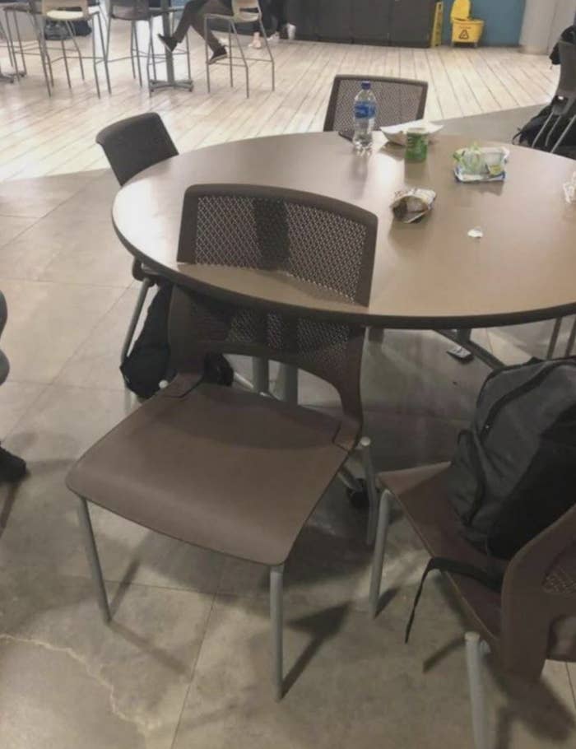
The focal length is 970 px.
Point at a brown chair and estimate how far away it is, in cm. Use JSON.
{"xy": [240, 432], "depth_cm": 191.4}
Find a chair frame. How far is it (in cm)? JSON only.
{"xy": [288, 358], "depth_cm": 195.7}
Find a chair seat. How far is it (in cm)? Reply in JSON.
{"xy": [215, 470], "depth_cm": 181.7}
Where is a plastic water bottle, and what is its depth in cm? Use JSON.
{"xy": [364, 117], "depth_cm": 253.9}
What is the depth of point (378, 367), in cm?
283.1
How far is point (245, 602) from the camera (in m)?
2.050
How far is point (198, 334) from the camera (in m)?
1.975
